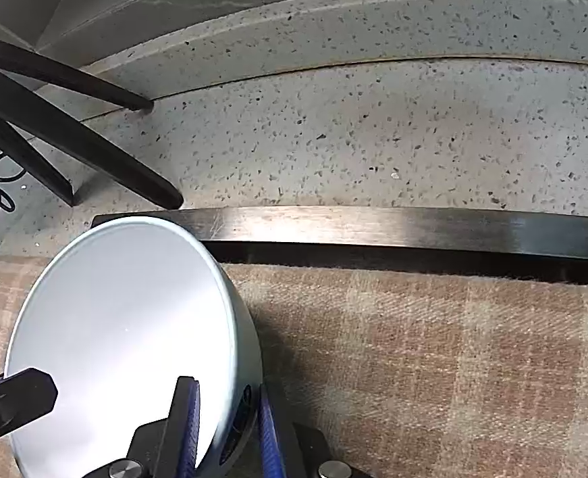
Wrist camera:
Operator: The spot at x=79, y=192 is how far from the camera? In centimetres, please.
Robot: 29.6 cm
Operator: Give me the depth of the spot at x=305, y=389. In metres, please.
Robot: 0.152 m
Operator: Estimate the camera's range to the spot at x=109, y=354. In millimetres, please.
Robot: 149 mm
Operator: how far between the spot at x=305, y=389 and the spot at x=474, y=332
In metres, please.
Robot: 0.067 m
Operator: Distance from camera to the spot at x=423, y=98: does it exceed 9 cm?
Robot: yes
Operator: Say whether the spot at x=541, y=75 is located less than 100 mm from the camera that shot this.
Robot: no
